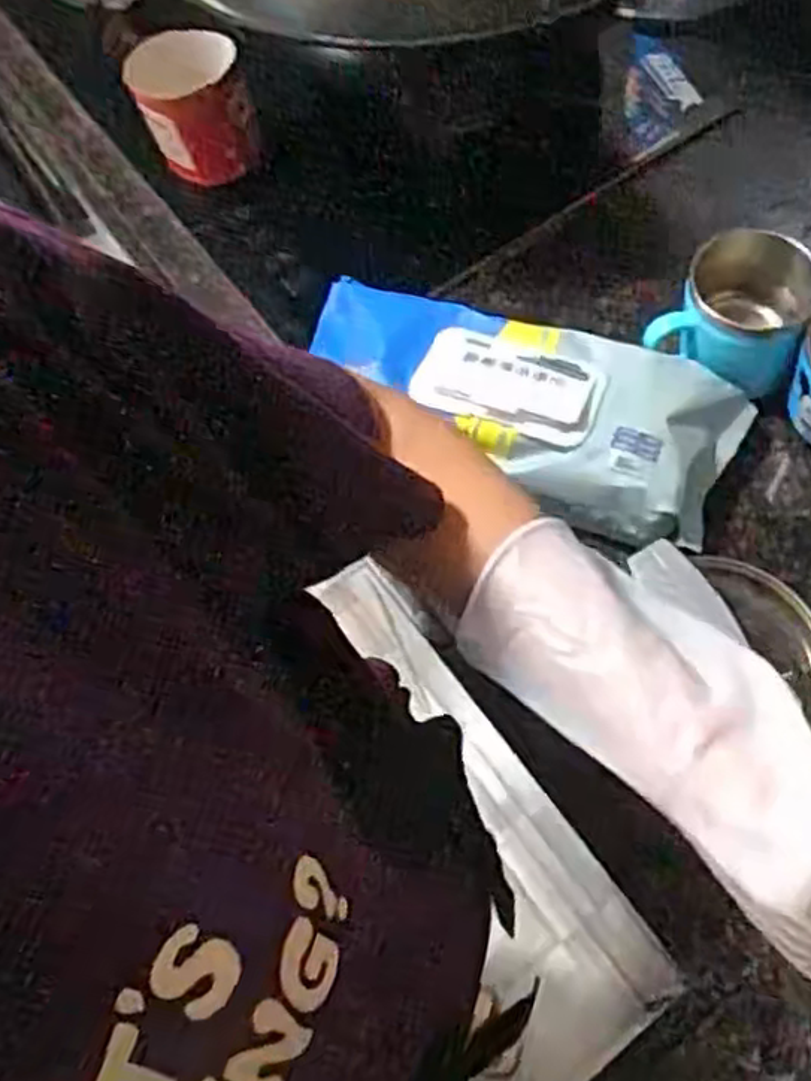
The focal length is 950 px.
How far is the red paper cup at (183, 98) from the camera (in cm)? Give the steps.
Opposite edges: (170, 30), (213, 187)
Physical span ≈ 12.2 cm
Apparent span = sqrt((213 - 170)^2 + (187 - 30)^2) = 163 px
Distance from the camera = focal length * physical span / apparent span = 950 * 12.2 / 163 = 71.1 cm
